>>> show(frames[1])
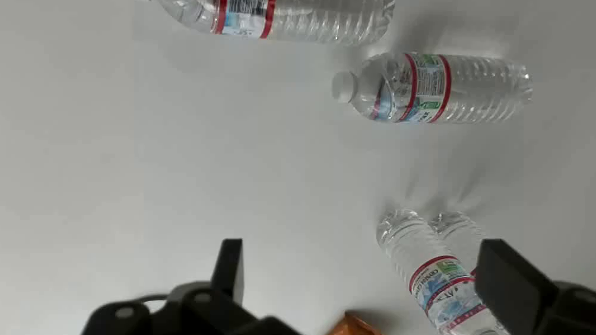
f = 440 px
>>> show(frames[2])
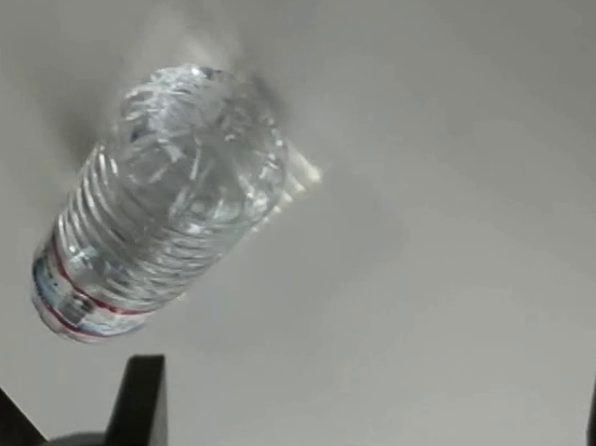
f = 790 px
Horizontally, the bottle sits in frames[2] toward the left.
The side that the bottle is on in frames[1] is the right.
